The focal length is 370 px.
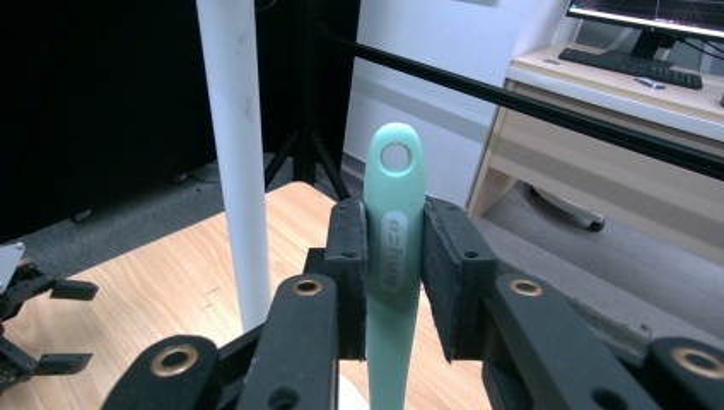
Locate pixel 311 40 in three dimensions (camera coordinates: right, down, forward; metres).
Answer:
(-0.174, -0.575, 1.295)

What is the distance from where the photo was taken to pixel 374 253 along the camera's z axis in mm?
109

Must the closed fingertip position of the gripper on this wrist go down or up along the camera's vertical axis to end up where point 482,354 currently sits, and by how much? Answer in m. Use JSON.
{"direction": "down", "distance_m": 0.025}

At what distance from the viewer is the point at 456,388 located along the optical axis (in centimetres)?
43.1

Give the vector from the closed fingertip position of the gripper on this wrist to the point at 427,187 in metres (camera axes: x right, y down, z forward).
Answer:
(0.292, -0.086, 1.571)

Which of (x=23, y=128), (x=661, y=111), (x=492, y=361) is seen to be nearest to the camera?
(x=492, y=361)

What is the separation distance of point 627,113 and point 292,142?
3.862 feet

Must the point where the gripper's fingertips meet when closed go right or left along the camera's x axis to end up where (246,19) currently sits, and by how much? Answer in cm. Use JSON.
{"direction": "left", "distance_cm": 4.8}

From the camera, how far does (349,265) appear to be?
0.248ft

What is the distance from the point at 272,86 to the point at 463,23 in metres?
0.859

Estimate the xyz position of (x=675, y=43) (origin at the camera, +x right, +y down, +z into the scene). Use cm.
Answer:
(129.3, -66.3, 151.9)

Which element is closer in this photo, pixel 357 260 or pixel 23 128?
pixel 357 260

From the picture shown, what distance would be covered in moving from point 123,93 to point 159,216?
52.5 cm

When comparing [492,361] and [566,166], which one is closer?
[492,361]

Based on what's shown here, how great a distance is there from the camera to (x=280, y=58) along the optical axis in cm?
162.3

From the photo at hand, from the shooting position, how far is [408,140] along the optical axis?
0.307 ft

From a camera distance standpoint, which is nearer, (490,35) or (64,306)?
(64,306)

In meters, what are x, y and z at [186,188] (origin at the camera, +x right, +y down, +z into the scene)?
(-0.817, -0.074, 1.734)

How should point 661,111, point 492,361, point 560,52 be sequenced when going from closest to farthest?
point 492,361
point 661,111
point 560,52

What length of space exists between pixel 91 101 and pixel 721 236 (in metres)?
1.992

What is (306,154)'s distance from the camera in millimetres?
1599

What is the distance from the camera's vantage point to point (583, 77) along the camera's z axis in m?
1.142

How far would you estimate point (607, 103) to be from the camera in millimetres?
1099

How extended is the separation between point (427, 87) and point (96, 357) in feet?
4.452

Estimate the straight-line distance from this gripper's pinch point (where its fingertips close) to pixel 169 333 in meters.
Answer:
0.445

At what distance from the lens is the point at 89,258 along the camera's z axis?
1317 mm

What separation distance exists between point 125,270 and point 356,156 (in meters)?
1.451
